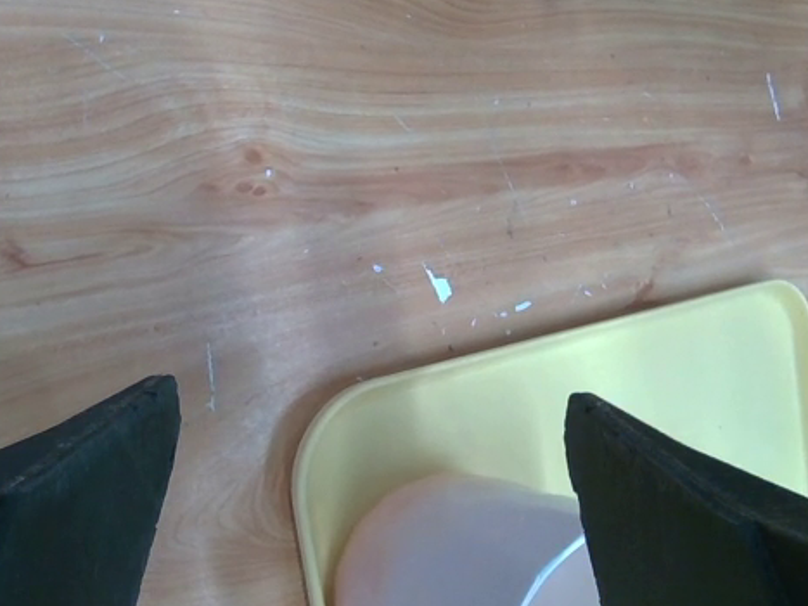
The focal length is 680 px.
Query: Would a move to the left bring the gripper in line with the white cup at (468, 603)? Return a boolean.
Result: False
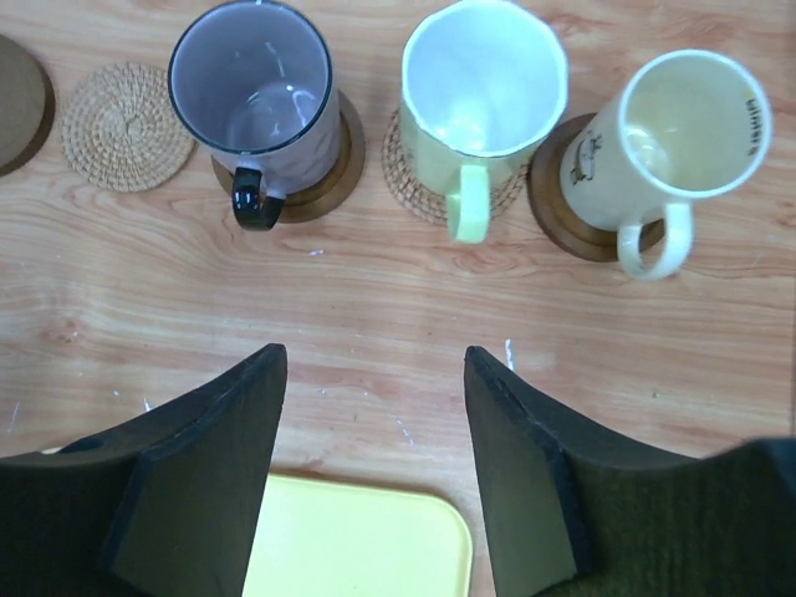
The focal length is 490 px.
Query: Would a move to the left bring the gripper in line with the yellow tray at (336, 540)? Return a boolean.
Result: True
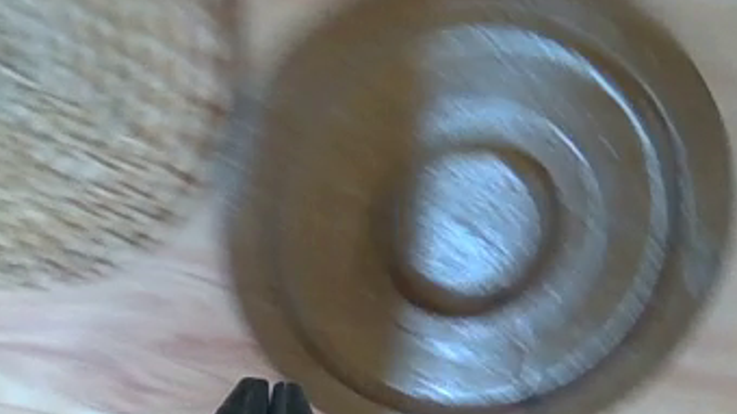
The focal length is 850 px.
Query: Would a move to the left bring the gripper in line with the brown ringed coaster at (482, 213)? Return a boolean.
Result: False
